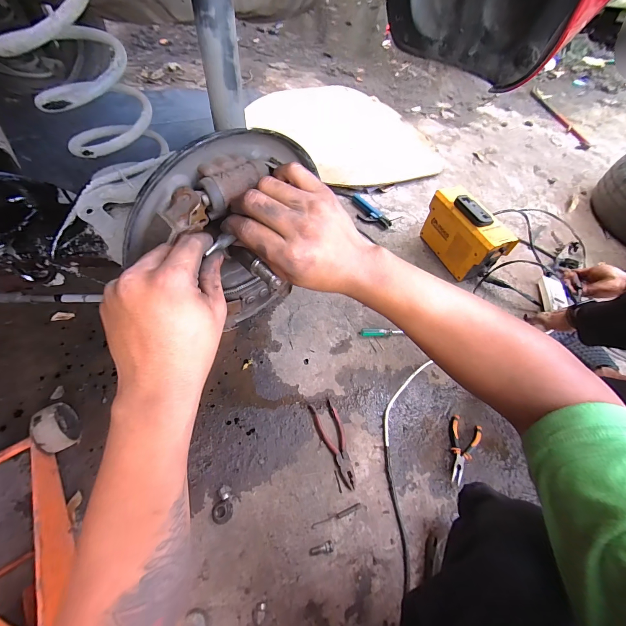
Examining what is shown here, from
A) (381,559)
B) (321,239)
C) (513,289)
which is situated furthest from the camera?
(513,289)

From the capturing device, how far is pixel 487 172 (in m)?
1.379

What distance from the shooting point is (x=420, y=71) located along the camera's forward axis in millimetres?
2036

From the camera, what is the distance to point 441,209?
974mm

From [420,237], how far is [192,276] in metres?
1.045

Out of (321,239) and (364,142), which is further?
(364,142)

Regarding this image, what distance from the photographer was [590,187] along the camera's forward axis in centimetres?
131.1

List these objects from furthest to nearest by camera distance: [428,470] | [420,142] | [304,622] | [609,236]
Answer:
[420,142] → [609,236] → [428,470] → [304,622]

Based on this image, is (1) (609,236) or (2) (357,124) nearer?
(1) (609,236)

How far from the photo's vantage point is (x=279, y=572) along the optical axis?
0.555m

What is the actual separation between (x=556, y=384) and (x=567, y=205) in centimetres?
141.3

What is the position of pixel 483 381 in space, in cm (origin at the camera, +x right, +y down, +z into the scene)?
(15.4, 6.1, 26.8)

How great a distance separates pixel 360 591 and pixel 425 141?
1.720 meters

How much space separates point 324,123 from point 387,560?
1.709 metres

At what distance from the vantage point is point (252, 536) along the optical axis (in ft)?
1.919

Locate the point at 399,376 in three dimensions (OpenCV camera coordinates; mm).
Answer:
(230, 168, 795)

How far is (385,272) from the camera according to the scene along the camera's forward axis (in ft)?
0.909

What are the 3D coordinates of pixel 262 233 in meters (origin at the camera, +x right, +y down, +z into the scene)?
(-0.039, -0.063, 0.235)

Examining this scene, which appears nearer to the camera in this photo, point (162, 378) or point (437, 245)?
point (162, 378)

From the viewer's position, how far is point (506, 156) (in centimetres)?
144.8

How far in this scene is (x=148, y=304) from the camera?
0.185 meters

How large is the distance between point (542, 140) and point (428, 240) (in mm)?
1179
